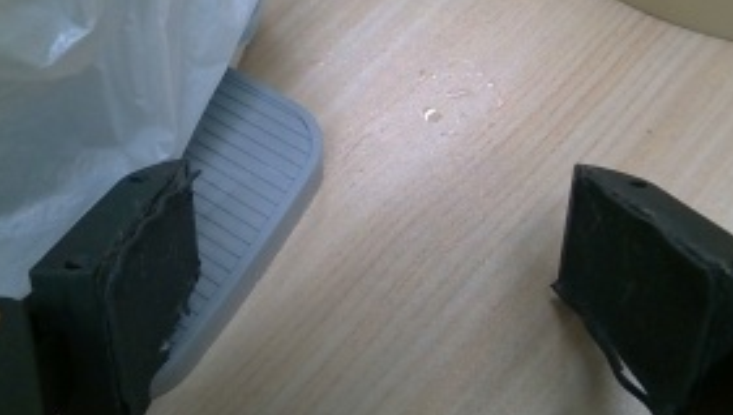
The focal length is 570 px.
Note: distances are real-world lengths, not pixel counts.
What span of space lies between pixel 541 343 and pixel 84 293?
0.269 ft

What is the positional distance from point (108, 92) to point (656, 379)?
3.49 inches

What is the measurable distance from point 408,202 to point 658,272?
0.059 meters

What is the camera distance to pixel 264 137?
125 millimetres

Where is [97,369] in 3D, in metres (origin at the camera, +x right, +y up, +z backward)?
(-0.031, -0.019, -0.064)

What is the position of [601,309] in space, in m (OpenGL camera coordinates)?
(0.035, -0.015, -0.088)

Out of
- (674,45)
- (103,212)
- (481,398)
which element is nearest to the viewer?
(103,212)

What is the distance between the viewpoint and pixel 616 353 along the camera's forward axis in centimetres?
8.6

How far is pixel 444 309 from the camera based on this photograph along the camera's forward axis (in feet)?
0.374

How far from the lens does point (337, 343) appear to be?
112 mm

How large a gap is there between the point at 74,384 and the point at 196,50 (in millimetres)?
56

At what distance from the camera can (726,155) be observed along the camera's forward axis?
4.95 inches

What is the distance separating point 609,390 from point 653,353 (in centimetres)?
3.1

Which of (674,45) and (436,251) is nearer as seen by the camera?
(436,251)

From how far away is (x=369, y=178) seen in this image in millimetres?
129

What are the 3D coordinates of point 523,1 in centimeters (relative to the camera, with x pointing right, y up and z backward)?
(4.2, 5.6, -15.2)

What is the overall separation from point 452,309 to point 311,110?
2.35 inches

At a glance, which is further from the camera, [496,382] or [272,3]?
[272,3]

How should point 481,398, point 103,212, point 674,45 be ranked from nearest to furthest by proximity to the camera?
point 103,212 → point 481,398 → point 674,45

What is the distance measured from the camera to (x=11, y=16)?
2.38 inches

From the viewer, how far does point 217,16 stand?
93 mm

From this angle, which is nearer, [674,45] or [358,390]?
[358,390]

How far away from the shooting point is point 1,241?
0.284 feet
